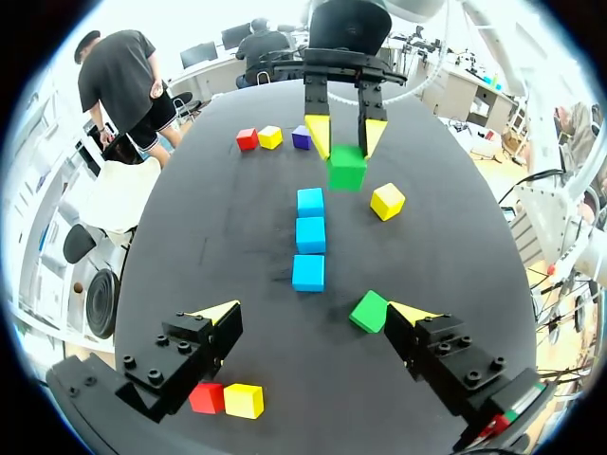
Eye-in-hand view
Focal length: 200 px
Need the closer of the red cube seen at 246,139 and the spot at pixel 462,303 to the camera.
the spot at pixel 462,303

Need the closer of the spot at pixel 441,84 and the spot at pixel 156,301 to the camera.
the spot at pixel 156,301

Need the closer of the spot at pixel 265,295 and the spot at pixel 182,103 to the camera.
the spot at pixel 265,295

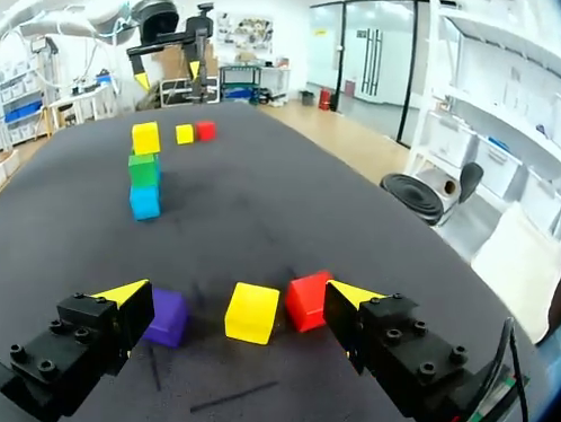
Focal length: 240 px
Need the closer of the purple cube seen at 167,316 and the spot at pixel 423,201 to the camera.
the purple cube seen at 167,316

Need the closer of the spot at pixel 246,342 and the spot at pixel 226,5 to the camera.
the spot at pixel 246,342

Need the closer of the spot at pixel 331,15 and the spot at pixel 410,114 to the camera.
the spot at pixel 410,114

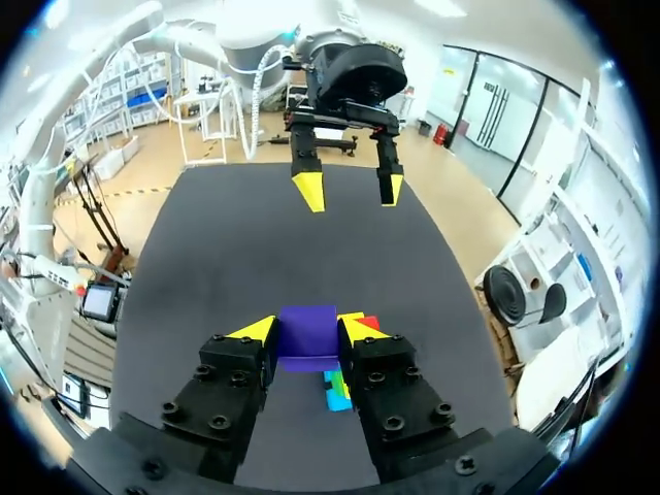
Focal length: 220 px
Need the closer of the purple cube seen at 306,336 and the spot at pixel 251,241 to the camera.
the purple cube seen at 306,336

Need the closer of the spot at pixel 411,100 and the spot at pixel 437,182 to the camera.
the spot at pixel 437,182

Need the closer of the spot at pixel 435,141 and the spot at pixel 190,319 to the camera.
the spot at pixel 190,319

